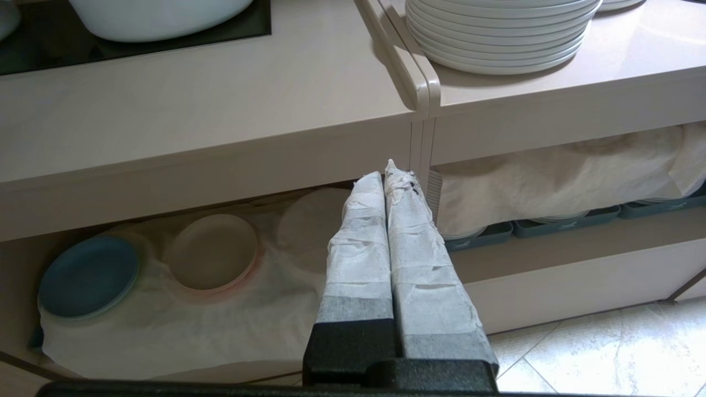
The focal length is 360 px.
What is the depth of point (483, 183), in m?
0.690
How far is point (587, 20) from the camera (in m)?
0.416
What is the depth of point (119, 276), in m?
0.770
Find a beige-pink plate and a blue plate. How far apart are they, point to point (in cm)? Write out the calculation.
Beige-pink plate: pixel (215, 251), depth ≈ 80.2 cm
Blue plate: pixel (88, 275), depth ≈ 78.0 cm
Offset in the image plane ≈ 28.3 cm
Depth offset = 80.2 - 78.0 = 2.2 cm
Straight-line distance = √(offset in the image plane² + depth offset²) = √(28.3² + 2.2²) = 28.4 cm
